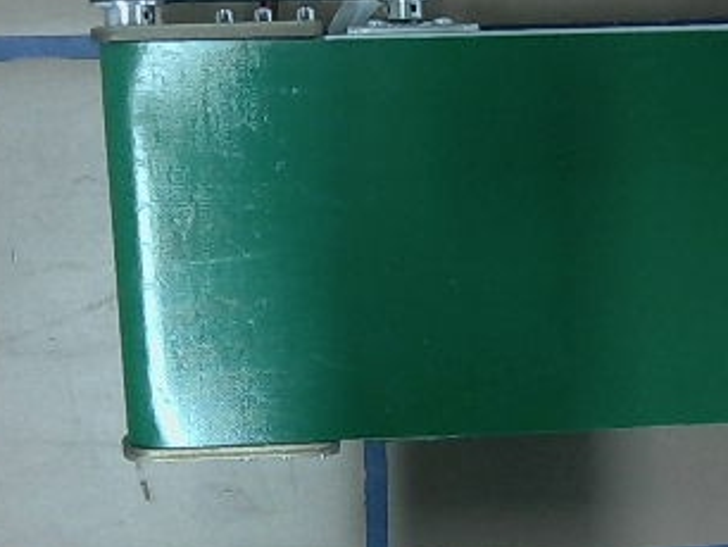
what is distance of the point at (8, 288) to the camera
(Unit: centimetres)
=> Approximately 47.3 centimetres.
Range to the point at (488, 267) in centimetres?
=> I'd estimate 40.4 centimetres.
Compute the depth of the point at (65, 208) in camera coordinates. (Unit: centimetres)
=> About 46.7 centimetres.
